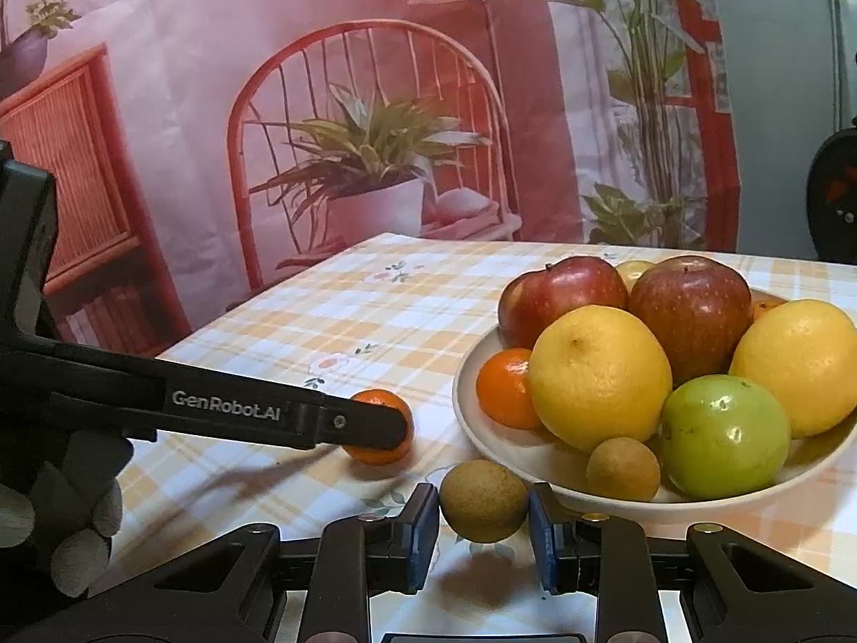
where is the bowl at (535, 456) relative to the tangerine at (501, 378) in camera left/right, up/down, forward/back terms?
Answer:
right: 1.4 cm, down: 3.3 cm and back: 1.2 cm
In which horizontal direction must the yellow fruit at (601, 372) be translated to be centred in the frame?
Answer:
left
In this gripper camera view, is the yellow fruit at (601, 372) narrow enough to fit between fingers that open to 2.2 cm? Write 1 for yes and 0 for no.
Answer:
0
